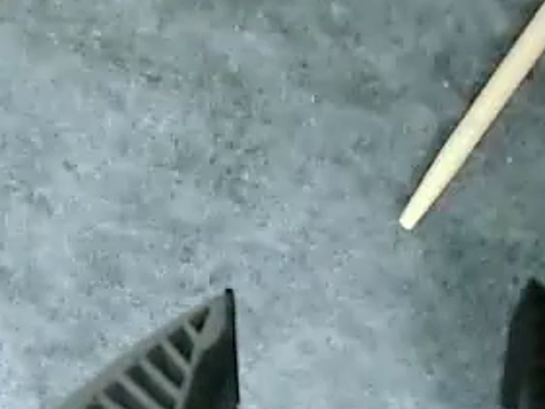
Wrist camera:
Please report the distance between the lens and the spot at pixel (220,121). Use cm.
19.1 centimeters
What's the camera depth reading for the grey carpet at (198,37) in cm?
18.4 centimeters
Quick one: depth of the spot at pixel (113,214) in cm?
20.3 centimeters
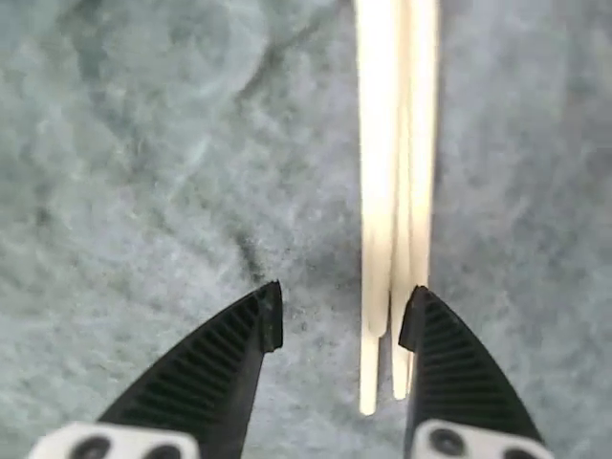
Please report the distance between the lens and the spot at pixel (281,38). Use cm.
10.3 centimeters
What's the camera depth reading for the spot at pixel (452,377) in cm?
9.2 centimeters
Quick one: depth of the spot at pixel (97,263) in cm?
12.9 centimeters
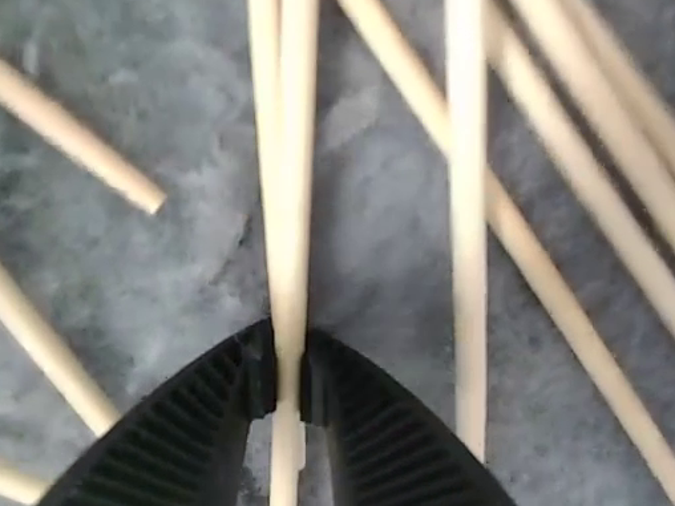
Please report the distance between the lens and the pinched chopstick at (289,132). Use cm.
10.0 centimeters
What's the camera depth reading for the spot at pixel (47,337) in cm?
11.4 centimeters
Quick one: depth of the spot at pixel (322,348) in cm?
11.3 centimeters
